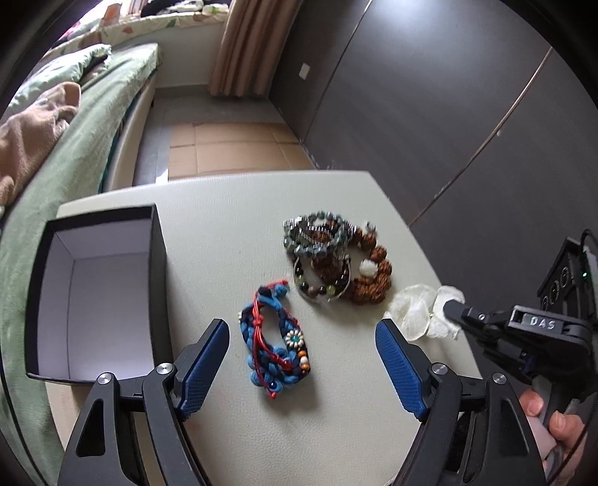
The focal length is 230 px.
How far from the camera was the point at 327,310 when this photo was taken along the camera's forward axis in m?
0.20

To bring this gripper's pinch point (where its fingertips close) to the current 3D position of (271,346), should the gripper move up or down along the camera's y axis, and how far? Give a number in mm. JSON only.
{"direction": "down", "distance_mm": 29}

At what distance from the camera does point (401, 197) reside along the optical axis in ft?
2.21

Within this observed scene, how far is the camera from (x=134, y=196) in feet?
0.62

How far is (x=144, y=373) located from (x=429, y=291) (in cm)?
24.4

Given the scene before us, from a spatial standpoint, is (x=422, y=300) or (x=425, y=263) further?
(x=425, y=263)

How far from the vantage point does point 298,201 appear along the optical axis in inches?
10.08

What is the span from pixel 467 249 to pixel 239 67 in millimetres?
1512

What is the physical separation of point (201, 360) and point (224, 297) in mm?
101

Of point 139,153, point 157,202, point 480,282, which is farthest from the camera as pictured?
point 139,153

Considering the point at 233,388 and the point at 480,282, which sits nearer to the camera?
the point at 233,388

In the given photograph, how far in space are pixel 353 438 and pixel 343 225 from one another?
0.623 feet

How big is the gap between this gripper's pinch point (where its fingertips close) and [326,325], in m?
0.07

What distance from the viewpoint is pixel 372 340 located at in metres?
0.20

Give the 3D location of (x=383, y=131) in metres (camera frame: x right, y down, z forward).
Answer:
(0.283, -0.440, 0.665)

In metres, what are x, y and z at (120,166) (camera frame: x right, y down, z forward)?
(-0.475, -0.247, 0.429)

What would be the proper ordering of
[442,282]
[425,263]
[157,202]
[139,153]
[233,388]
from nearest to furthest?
[233,388]
[157,202]
[425,263]
[442,282]
[139,153]

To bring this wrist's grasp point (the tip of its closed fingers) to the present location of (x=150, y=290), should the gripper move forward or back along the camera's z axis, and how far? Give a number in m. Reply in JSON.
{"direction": "back", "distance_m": 0.026}

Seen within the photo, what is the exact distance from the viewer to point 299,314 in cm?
19.0

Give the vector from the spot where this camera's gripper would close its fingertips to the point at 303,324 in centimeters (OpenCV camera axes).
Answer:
(0.2, 1.9, 5.5)

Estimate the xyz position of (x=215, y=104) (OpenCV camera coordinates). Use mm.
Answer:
(-547, -994, 1150)

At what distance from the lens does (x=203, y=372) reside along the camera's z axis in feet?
0.25

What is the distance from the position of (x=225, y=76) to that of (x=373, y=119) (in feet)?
3.35

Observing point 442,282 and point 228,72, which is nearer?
point 442,282

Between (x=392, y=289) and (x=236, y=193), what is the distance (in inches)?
7.78

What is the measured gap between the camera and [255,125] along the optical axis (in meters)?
1.13

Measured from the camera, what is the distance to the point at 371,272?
8.71 inches
